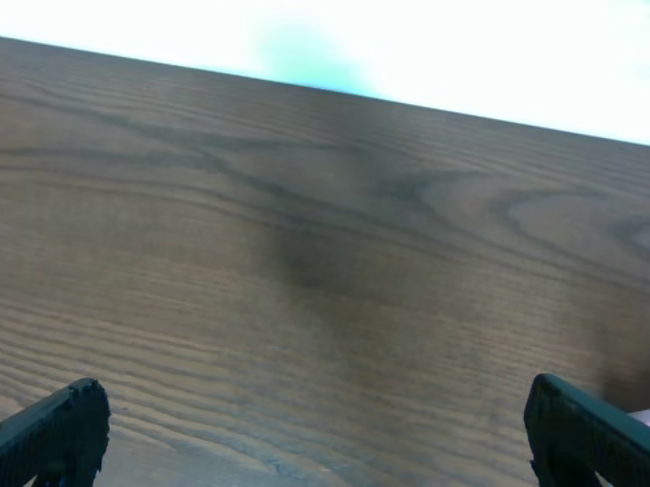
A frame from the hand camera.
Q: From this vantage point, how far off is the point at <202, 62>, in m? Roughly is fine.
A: approx. 0.45 meters
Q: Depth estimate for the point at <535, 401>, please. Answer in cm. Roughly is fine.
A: approx. 9 centimeters
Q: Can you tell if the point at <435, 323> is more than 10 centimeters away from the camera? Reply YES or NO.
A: YES
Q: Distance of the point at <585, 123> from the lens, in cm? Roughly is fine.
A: approx. 43 centimeters
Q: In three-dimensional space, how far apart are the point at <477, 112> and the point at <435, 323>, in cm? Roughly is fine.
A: approx. 22 centimeters
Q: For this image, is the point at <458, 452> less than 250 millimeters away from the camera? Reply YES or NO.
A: NO
